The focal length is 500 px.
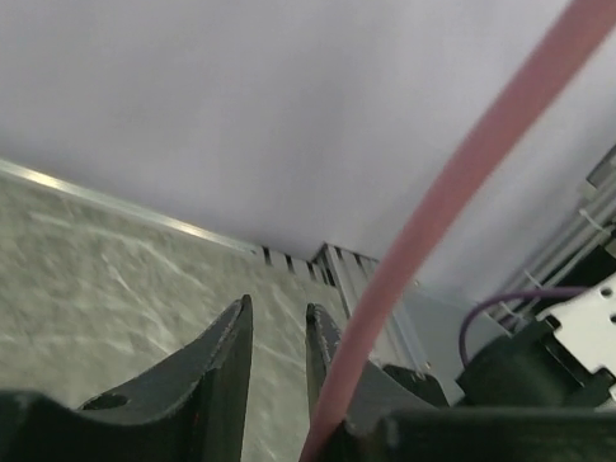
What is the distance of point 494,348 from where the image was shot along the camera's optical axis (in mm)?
348

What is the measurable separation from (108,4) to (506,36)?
38.4 cm

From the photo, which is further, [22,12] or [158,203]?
[158,203]

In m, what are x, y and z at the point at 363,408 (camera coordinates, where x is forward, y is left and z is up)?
(0.079, -0.009, -0.028)

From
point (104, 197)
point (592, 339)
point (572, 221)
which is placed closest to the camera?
point (592, 339)

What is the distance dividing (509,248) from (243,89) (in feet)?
1.430

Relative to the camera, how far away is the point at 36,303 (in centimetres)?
33.3

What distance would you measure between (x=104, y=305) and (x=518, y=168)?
1.651 ft

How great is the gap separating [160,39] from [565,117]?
0.461 meters

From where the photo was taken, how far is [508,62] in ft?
1.755

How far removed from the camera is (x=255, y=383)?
0.381m

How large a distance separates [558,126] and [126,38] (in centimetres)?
48.7

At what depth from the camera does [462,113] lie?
0.558m

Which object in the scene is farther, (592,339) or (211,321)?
(592,339)

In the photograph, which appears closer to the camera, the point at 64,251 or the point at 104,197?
the point at 64,251

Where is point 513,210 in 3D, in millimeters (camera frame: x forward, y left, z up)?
(661, -271, 27)

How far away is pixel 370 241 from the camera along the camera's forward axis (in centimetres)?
63.9

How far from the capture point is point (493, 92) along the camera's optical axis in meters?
0.551

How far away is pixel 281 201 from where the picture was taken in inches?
22.65

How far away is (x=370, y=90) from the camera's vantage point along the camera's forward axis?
0.521m

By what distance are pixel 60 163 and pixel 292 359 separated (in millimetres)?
303

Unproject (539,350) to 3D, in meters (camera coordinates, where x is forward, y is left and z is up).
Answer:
(0.333, -0.156, -0.081)

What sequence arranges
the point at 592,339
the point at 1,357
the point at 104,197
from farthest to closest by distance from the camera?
the point at 104,197, the point at 592,339, the point at 1,357
